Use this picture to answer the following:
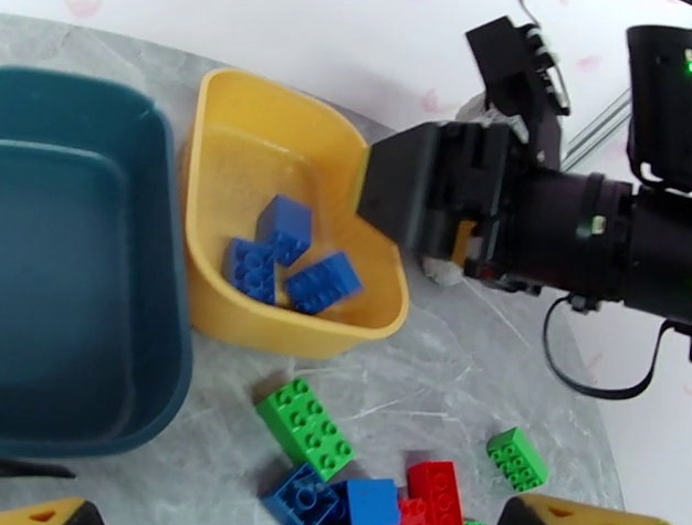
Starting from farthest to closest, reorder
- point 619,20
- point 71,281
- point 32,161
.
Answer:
point 619,20 → point 32,161 → point 71,281

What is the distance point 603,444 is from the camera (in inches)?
21.93

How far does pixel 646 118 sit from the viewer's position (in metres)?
0.15

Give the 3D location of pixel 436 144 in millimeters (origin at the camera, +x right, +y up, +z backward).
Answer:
(41, 54, -205)

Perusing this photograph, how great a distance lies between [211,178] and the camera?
0.37 metres

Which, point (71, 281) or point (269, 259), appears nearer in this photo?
point (71, 281)

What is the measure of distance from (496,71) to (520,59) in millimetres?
15

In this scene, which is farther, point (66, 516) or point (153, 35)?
point (153, 35)

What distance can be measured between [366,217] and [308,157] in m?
0.25

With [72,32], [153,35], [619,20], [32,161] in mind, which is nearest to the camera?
[32,161]

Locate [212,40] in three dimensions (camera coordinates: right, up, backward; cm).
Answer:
(-14.4, 25.4, -46.5)

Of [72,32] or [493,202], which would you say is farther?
[72,32]

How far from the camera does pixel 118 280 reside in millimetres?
265

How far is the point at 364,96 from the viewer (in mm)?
591

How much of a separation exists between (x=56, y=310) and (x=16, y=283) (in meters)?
0.03

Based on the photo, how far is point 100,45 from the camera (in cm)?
38.7

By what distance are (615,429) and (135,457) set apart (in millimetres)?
673

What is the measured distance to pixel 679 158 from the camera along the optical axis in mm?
142

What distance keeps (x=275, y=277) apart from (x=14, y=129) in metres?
0.22

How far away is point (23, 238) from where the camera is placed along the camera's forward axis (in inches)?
9.31

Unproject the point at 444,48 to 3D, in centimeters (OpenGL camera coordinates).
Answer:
(13.3, 28.1, -54.9)

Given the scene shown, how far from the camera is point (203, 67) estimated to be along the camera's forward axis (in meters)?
0.47

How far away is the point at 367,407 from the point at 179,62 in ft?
1.30
